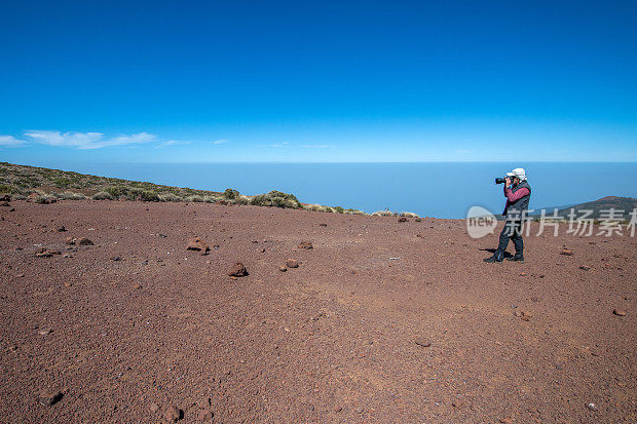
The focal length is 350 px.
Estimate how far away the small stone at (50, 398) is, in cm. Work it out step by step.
Endpoints: (37, 397), (63, 396)
True size ≈ 22.0 cm
Size in the image = sqrt((63 - 37)^2 + (397 - 396)^2) = 26 px
Distance from the camera = focal length * true size / size in the image = 350 * 22.0 / 26 = 296.2 cm
